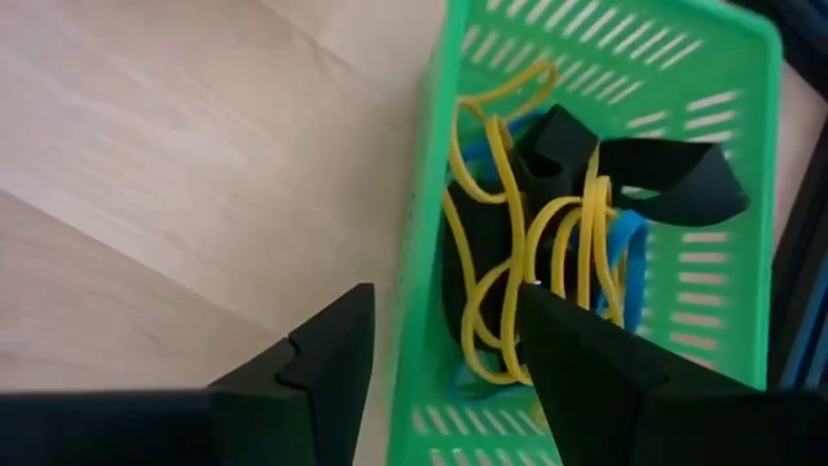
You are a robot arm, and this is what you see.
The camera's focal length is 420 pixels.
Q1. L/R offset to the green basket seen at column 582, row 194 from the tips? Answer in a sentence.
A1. The side-to-side move that centers the gripper on the green basket seen at column 582, row 194 is 4 centimeters right.

